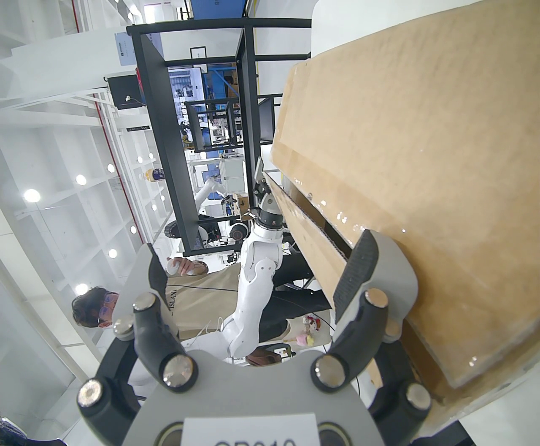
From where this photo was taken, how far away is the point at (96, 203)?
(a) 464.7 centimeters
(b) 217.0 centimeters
(a)
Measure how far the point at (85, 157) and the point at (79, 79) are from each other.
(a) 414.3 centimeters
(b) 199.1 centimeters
(b)
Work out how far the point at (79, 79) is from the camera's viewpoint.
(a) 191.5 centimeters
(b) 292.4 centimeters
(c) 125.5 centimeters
(b)
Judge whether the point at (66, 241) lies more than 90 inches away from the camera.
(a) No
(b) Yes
(b)
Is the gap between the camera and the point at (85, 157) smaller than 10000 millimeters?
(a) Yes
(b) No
(a)
